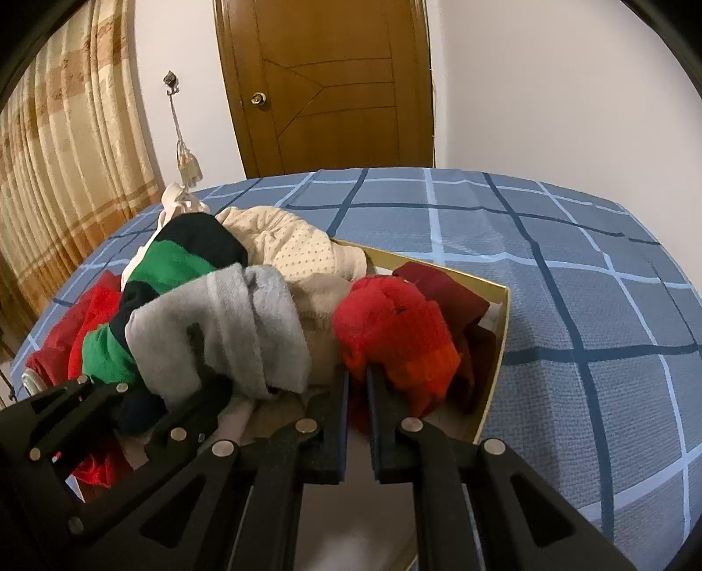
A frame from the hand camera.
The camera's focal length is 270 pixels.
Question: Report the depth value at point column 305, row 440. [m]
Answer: The distance from the camera to point column 305, row 440 is 0.073 m.

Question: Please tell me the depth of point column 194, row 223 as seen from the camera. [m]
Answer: Point column 194, row 223 is at a depth of 0.159 m.

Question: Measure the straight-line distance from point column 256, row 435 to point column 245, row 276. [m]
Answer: From point column 256, row 435 to point column 245, row 276 it is 0.087 m.

